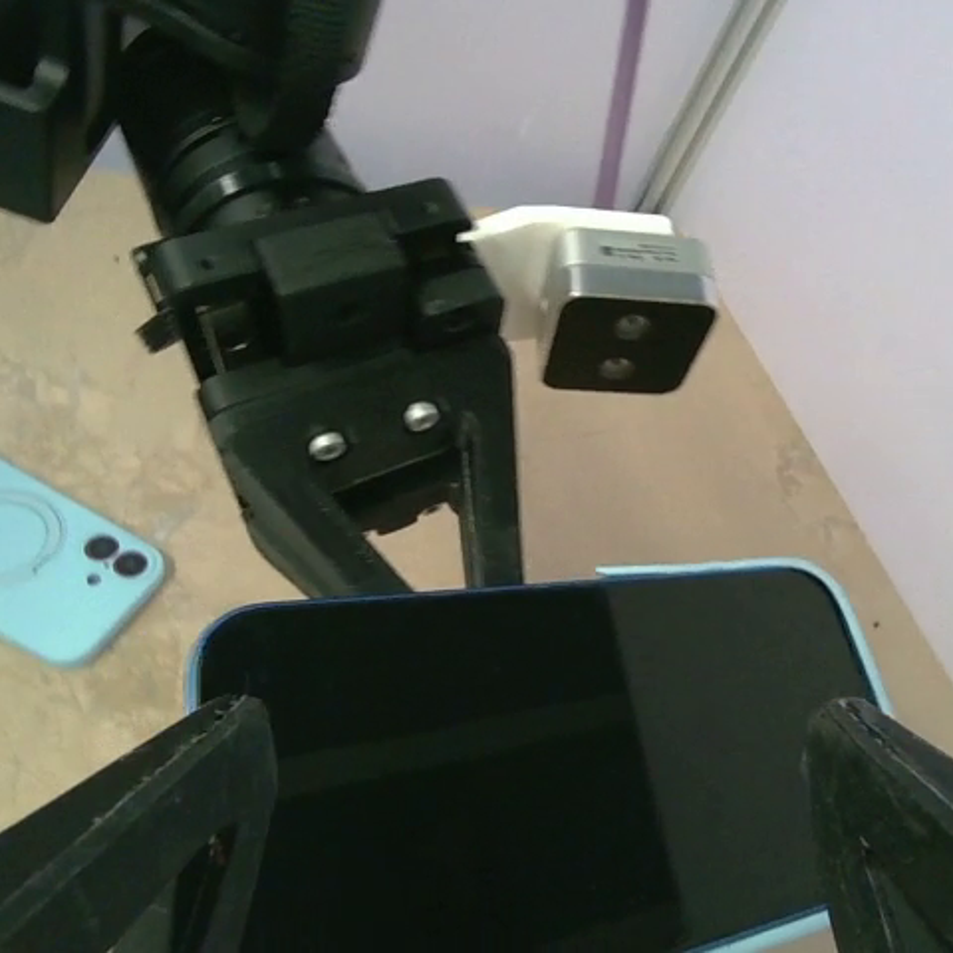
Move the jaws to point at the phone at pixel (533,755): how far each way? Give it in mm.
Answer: left 1 / down 36
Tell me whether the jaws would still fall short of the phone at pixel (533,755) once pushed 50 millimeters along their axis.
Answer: no
